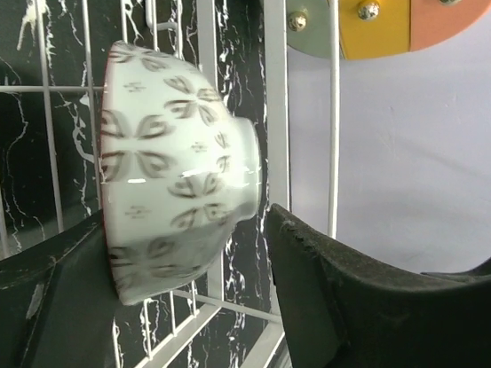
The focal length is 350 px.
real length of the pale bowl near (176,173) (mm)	87
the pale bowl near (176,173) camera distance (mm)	110
